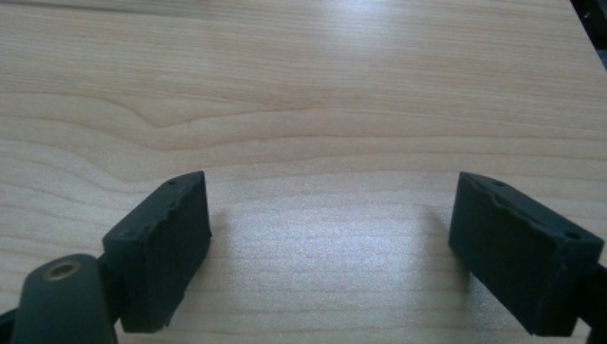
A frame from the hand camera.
- distance camera to the point at (447, 202): 4.4 inches
- the point at (109, 55) → the point at (216, 281) length: 4.7 inches
- foreground pick, the point at (126, 135) vs the point at (445, 304): The point at (445, 304)
- range to the point at (517, 171): 4.7 inches
- the point at (216, 281) observed depth: 3.9 inches
- estimated 3D distance, the point at (126, 135) to the point at (518, 192): 5.3 inches
- camera depth of the point at (518, 192): 2.9 inches
- the point at (109, 55) distance from lens: 5.7 inches
